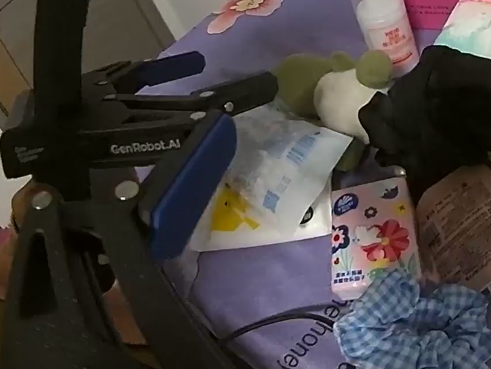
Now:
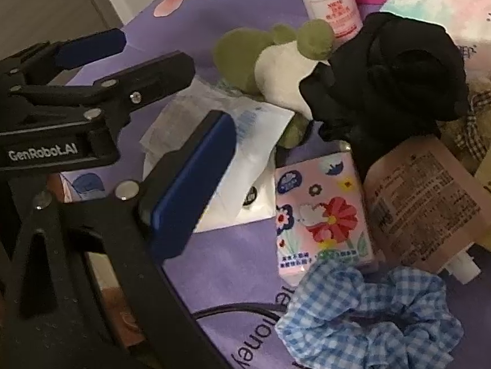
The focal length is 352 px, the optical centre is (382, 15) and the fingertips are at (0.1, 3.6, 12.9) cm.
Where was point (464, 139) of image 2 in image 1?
out of view
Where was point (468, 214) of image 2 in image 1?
out of view
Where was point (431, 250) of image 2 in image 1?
[475, 271]
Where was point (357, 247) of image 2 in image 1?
[407, 266]
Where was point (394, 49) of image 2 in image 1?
[450, 83]
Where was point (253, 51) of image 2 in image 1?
[312, 77]
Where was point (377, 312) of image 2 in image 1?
[424, 323]
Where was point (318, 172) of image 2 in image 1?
[374, 196]
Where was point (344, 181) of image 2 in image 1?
[398, 205]
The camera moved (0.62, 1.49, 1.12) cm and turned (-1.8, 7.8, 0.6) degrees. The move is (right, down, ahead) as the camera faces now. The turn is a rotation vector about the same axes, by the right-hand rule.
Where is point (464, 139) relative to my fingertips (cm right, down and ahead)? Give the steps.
Match in image 1: out of view, so can't triangulate
Depth by eye ≈ 18.7 cm
Right of the camera ≈ 4.6 cm
Down from the camera ≈ 7.0 cm
From the fingertips = (right, down, depth) - fingertips = (4.6, 7.0, 18.7) - (0.1, 3.6, 12.9) = (4.5, 3.4, 5.8) cm
Between the fingers? no
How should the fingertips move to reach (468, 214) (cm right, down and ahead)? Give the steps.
Match in image 1: out of view, so can't triangulate
Depth by eye ≈ 14.7 cm
Right of the camera ≈ 4.1 cm
Down from the camera ≈ 9.6 cm
From the fingertips = (right, down, depth) - fingertips = (4.1, 9.6, 14.7) - (0.1, 3.6, 12.9) = (4.0, 6.0, 1.8) cm
Between the fingers? no
